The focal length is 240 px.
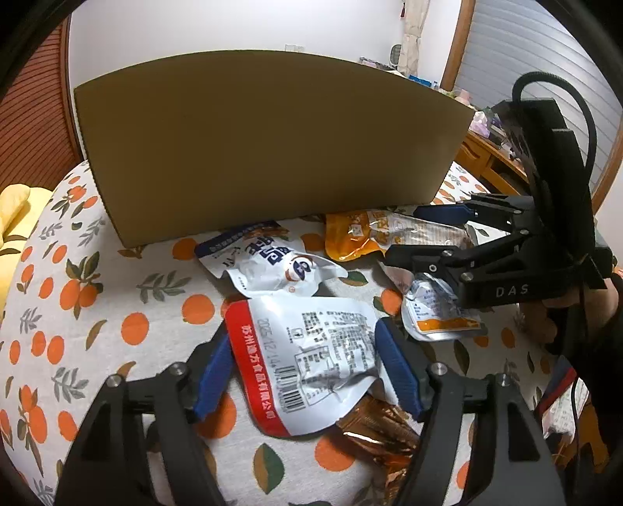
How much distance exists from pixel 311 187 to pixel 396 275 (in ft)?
0.287

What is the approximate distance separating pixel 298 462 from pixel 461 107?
0.897 ft

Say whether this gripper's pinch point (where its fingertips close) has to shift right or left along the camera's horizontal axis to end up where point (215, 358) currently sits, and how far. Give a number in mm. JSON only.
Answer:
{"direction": "left", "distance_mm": 37}

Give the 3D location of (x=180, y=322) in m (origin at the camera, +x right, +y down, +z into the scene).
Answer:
(-0.073, 0.036, 0.119)

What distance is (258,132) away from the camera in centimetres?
12.0

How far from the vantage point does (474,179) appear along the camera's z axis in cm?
35.2

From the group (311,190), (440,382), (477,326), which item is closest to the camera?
(440,382)

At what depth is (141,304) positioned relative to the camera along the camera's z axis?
11.9 cm

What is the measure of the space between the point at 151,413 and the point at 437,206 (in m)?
0.247

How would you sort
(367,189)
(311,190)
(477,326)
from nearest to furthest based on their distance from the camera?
(477,326) → (311,190) → (367,189)

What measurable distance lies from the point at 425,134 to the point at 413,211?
0.088m

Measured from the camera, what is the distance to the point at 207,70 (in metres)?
0.080

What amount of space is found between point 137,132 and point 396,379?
170 mm

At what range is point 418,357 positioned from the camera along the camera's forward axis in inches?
3.16

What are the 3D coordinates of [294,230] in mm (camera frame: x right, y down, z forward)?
(-11, -21, 182)

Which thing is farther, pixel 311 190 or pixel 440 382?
pixel 311 190

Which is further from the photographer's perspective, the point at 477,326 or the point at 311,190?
the point at 311,190

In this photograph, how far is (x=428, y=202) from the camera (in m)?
0.244

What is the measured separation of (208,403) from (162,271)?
102 mm

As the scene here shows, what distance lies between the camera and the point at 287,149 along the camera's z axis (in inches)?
5.37

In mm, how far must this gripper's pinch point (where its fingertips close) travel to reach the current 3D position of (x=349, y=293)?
36

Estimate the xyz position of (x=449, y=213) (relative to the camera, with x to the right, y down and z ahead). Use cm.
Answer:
(12.9, -4.1, 19.0)

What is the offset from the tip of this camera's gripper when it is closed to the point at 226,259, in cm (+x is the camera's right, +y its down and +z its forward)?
(-5.3, -3.4, 1.7)

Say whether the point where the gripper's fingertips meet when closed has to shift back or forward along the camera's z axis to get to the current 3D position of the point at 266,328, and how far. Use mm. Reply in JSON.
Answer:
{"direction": "back", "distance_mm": 31}

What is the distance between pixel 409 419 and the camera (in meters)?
0.100

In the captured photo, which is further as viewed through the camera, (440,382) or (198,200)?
(198,200)

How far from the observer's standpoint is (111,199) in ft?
0.353
